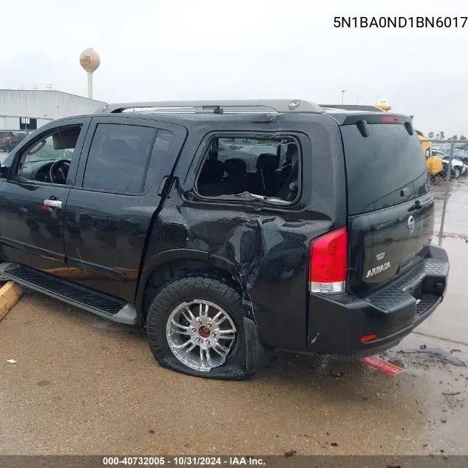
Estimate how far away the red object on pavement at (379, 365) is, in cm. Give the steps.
Opposite edges: (365, 357), (400, 373)
Actual size ≈ 28.3 cm
Size in pixels = sqrt((400 - 365)^2 + (373 - 357)^2) = 38 px
Focal length ≈ 500 px
Depth = focal length * actual size / size in pixels = 500 * 28.3 / 38 = 372.4 cm
